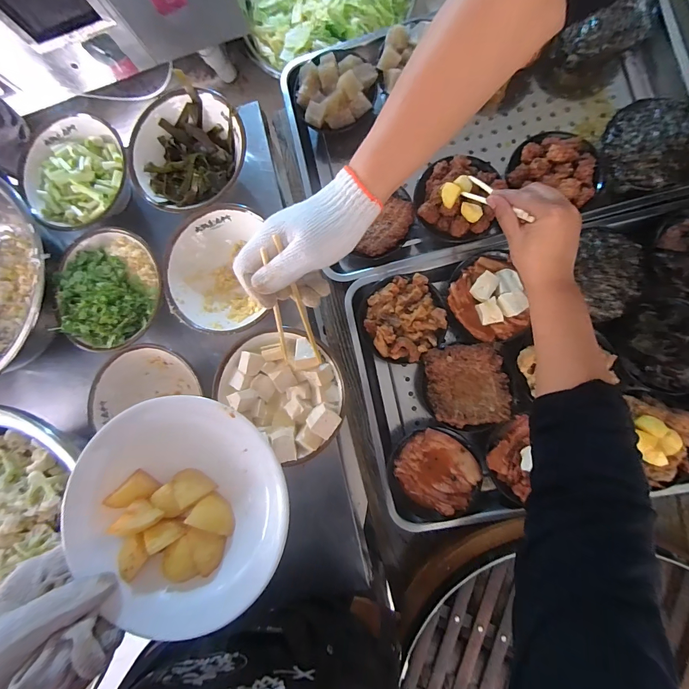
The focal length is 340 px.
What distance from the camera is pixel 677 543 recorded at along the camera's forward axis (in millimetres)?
524

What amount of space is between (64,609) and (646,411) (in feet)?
2.079

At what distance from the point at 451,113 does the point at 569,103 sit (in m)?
0.386

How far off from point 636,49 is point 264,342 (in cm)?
69.9

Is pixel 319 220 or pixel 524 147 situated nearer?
pixel 319 220

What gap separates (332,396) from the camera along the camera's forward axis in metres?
0.459

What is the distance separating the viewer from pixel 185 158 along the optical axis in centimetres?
51.7

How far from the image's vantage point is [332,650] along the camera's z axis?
16.16 inches

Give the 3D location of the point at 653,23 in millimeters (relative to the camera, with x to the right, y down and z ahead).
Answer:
(444, -461, 492)

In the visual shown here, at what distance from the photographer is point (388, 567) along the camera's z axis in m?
0.549

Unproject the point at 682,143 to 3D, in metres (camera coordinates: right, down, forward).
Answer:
(0.458, -0.272, 0.463)

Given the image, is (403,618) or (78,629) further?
(403,618)

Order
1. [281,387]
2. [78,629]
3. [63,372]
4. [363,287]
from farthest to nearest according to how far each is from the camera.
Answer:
[63,372], [363,287], [281,387], [78,629]

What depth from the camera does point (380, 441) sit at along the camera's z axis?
0.523 metres

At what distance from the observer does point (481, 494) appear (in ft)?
1.589

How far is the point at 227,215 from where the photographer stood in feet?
1.634

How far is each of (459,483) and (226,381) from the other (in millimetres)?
362

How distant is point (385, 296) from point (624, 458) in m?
0.340

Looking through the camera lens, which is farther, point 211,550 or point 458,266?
point 458,266

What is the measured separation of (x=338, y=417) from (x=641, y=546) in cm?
30.1

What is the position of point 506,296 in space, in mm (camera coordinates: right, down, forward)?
(222, -66, 471)

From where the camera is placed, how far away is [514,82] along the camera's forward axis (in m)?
0.539

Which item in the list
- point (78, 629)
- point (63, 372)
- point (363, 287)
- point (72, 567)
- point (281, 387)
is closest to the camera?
point (78, 629)
